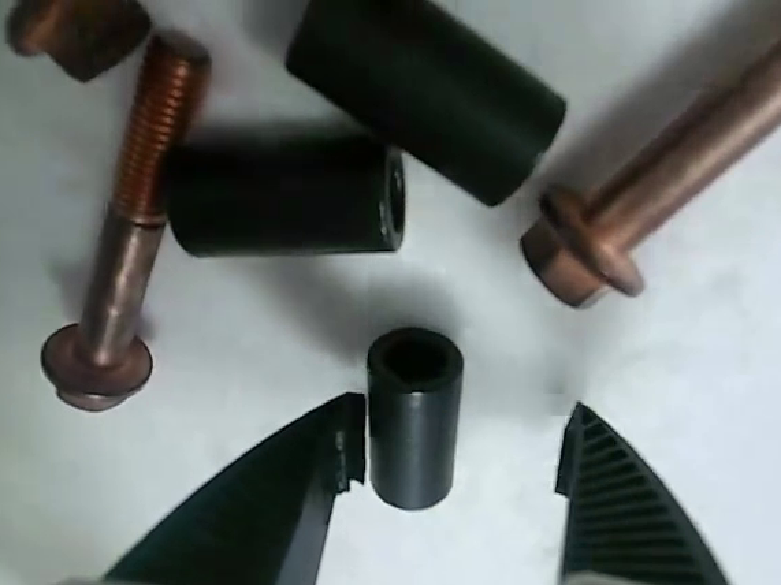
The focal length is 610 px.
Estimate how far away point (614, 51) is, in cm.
8.5
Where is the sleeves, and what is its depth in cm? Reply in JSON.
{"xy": [281, 198], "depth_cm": 9.0}
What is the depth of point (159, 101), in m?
0.09
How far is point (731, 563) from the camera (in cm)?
14.5
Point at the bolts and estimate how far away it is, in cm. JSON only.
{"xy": [130, 245], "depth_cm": 10.7}
